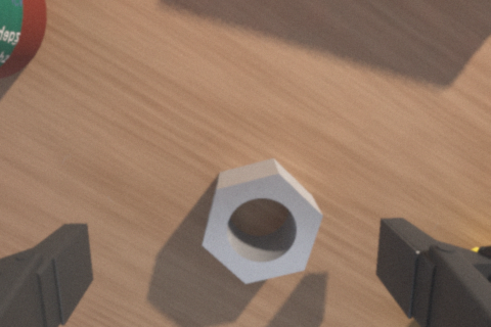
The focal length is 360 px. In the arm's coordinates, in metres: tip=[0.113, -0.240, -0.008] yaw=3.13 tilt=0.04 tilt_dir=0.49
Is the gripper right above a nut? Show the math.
Nut: at (264, 248)
Spot straight below the gripper: (235, 224)
Gap right in the picture: about 0.012 m
Gap up in the picture: about -0.006 m
Picture right, in the arm's axes = (cos(yaw), sin(yaw)) = (cos(3.13), sin(3.13)) = (-1.000, 0.012)
Picture up, in the arm's axes = (-sin(yaw), cos(yaw)) = (-0.012, -1.000)
Move = gap right * picture right + gap up * picture up = 0.012 * (-1.000, 0.012) + (-0.006) * (-0.012, -1.000) = (-0.012, 0.006) m
New position = tip + move = (0.113, -0.240) + (-0.012, 0.006) = (0.101, -0.234) m
Length of the move = sqrt((-0.012)^2 + 0.006^2) = 0.013 m
Lined up (within 0.02 m)? 0.013 < 0.02, so yes
